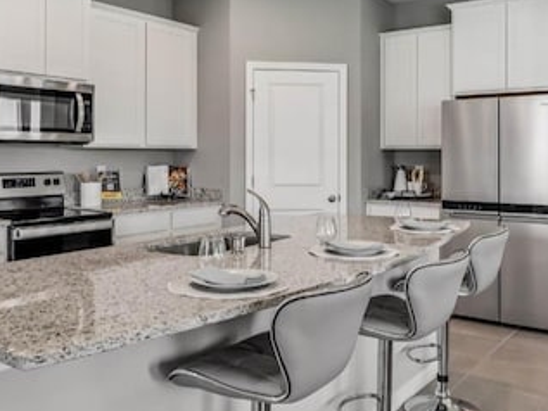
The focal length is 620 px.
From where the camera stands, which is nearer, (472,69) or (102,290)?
(102,290)

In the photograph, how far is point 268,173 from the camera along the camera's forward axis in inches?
203

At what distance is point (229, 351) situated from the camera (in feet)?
6.11

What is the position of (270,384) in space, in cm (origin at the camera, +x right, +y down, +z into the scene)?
(-1, 47, 164)

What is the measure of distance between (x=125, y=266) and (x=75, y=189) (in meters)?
2.69

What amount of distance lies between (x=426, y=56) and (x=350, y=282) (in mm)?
3834

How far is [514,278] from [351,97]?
75.7 inches

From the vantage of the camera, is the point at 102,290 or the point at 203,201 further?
the point at 203,201

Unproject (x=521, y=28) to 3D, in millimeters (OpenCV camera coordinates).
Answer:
(1839, -1321, 4671)

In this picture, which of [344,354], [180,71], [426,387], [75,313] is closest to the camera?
[75,313]

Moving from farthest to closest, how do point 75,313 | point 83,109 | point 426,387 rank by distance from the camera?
1. point 83,109
2. point 426,387
3. point 75,313

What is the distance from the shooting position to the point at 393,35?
5437 millimetres

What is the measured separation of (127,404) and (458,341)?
10.3 ft

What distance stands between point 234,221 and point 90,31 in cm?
190

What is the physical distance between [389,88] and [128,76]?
226cm

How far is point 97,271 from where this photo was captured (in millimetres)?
2053

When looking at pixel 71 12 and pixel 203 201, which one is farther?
pixel 203 201

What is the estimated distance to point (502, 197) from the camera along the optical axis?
4.65 meters

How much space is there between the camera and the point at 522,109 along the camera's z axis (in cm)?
452

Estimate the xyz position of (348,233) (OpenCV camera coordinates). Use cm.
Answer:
(36, 14, 303)

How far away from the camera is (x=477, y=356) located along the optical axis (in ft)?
13.2

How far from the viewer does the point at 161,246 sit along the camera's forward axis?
2.63 metres

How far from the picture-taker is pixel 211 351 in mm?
1923
